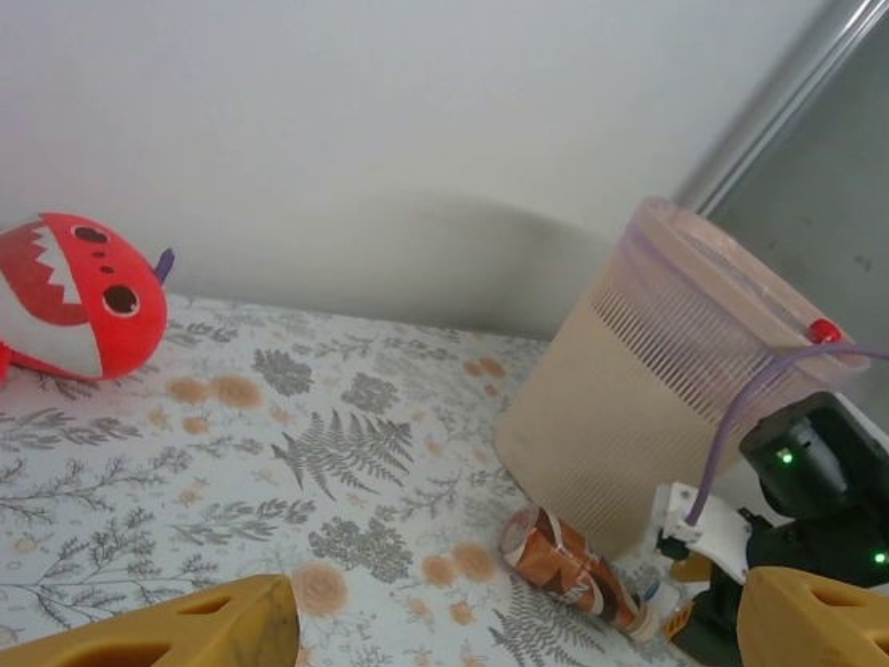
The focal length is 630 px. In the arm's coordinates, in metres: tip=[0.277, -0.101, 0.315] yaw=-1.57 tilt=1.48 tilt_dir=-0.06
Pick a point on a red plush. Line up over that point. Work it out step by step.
Red plush: at (83, 303)
Spot straight below the gripper: below the picture
Error right in the picture ~ -0.190 m
Error up in the picture ~ 0.310 m
Picture right, in the arm's axes = (cos(yaw), sin(yaw)) = (cos(-1.57), sin(-1.57)) = (0.001, -1.000)
Picture up, in the arm's axes = (-sin(yaw), cos(yaw)) = (1.000, 0.001)
Move = error right * picture right + error up * picture up = -0.190 * (0.001, -1.000) + 0.310 * (1.000, 0.001) = (0.310, 0.190) m
Target = tip + move = (0.277, -0.101) + (0.310, 0.190) = (0.587, 0.089) m
Distance to move = sqrt(0.310**2 + 0.190**2) = 0.364 m
Lined up already (within 0.02 m)? 0.364 >= 0.02, so no
